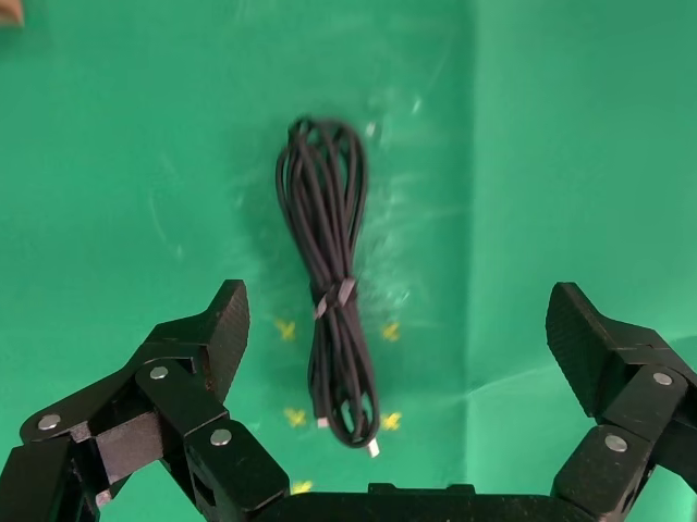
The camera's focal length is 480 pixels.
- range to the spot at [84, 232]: 271 millimetres
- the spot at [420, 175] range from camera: 247 millimetres
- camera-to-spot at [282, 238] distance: 264 millimetres
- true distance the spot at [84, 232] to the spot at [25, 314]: 68 millimetres
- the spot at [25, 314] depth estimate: 289 millimetres
